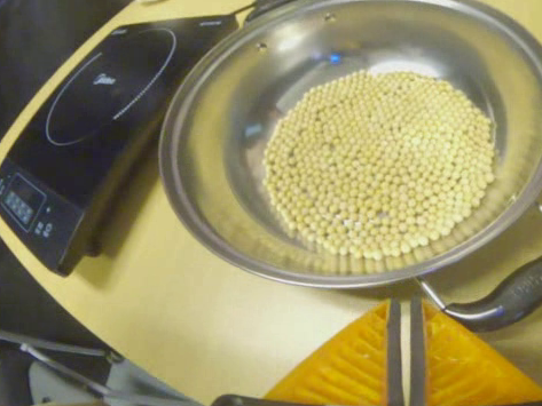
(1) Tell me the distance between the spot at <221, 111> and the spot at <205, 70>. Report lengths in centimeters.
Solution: 3.6 centimetres
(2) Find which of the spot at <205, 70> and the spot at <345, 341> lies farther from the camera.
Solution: The spot at <205, 70>
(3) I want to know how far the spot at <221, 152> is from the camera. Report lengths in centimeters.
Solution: 24.5 centimetres
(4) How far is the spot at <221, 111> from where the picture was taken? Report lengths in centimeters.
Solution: 25.3 centimetres
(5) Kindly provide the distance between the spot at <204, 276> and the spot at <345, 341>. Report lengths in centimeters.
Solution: 13.7 centimetres
